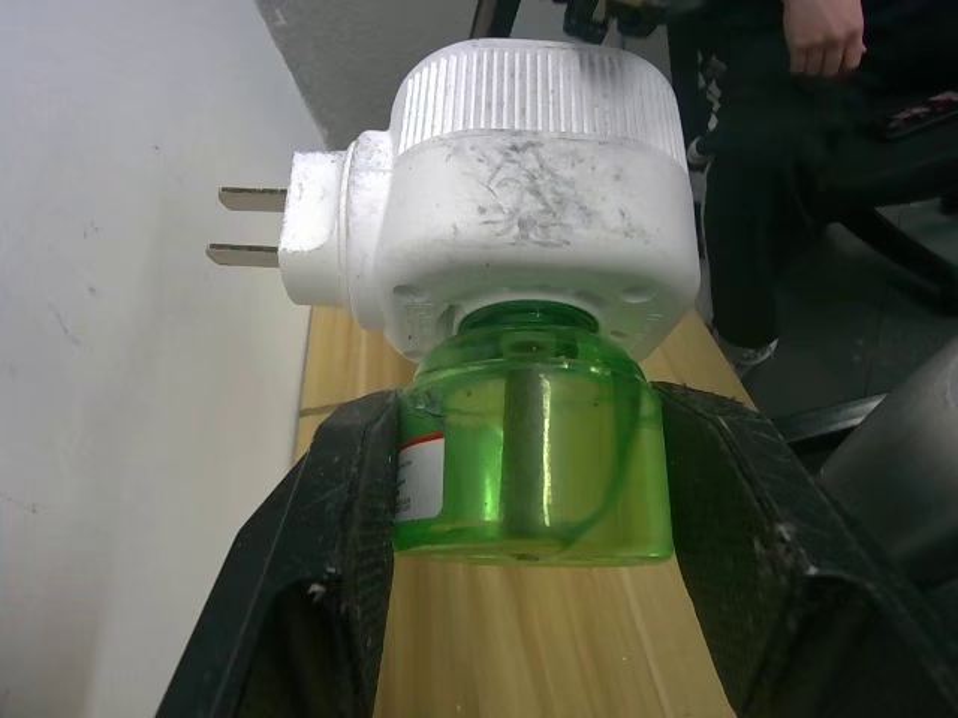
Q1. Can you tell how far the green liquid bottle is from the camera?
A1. The distance from the camera to the green liquid bottle is 7.5 cm.

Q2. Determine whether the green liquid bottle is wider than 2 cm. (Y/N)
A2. Y

